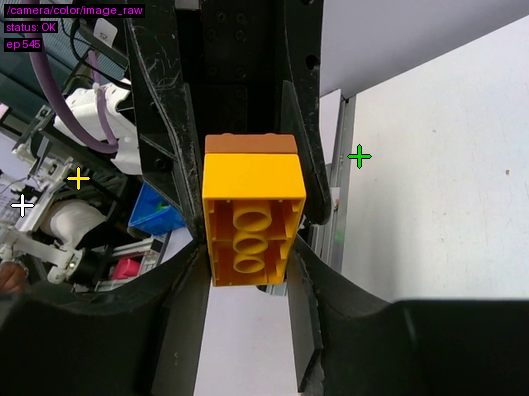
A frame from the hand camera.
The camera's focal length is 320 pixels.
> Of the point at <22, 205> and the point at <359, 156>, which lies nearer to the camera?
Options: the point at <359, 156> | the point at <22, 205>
the point at <359, 156>
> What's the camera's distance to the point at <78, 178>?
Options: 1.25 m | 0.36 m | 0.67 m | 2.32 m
2.32 m
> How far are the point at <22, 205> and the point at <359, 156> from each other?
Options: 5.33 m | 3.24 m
3.24 m
